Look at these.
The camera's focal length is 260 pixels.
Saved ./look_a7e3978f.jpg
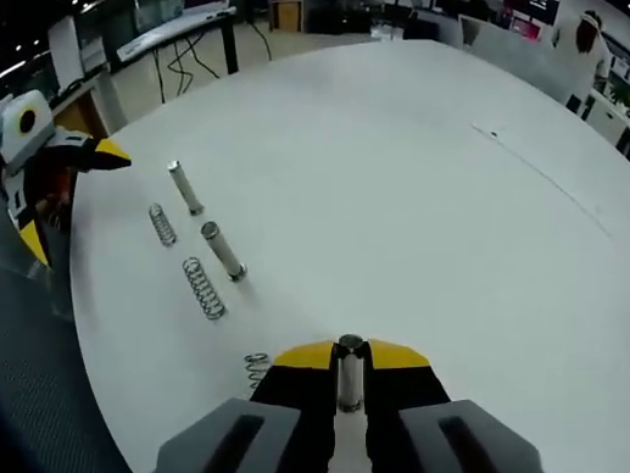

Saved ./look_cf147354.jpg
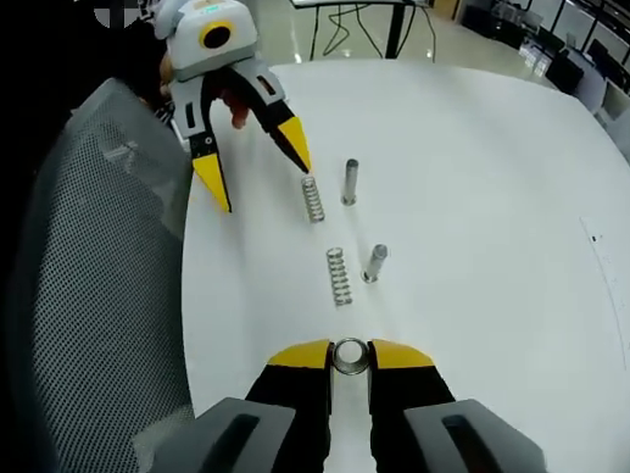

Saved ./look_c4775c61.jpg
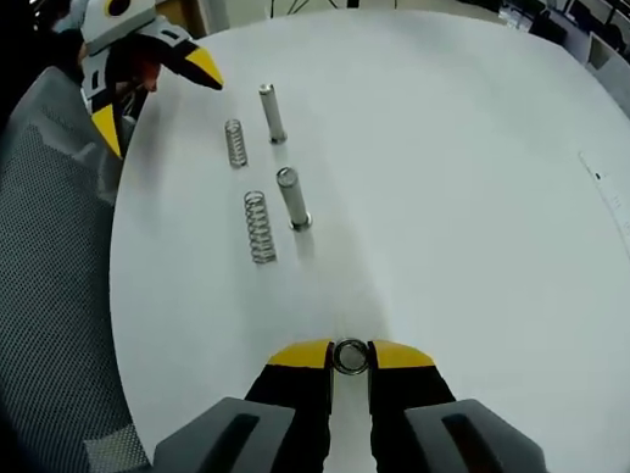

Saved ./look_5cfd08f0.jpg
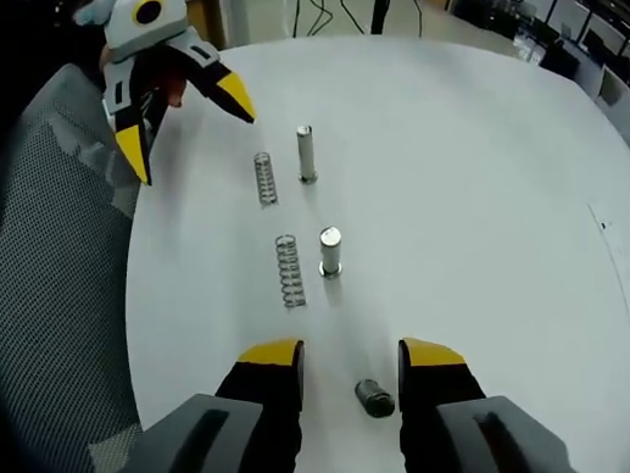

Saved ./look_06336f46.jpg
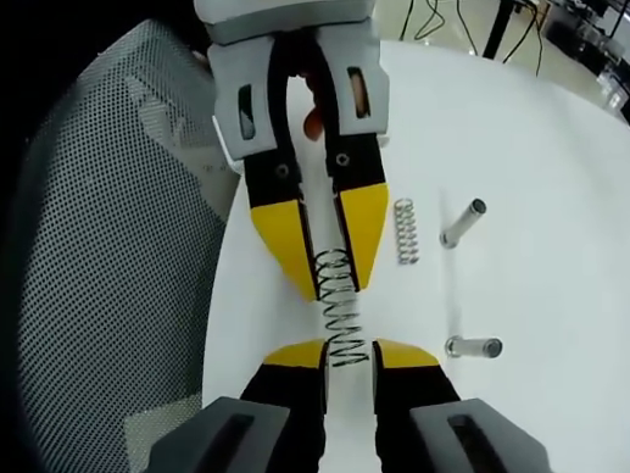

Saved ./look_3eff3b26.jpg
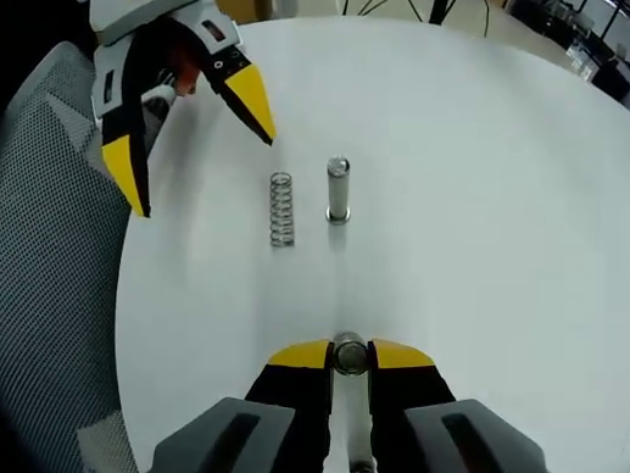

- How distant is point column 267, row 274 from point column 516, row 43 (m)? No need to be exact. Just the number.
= 3.36
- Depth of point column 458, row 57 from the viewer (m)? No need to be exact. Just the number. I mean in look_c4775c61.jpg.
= 0.28
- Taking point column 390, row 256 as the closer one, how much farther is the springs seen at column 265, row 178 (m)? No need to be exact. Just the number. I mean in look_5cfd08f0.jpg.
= 0.03
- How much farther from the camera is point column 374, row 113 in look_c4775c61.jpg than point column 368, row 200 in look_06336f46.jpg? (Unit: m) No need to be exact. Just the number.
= 0.12
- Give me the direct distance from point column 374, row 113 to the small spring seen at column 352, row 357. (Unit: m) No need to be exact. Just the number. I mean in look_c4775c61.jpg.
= 0.22
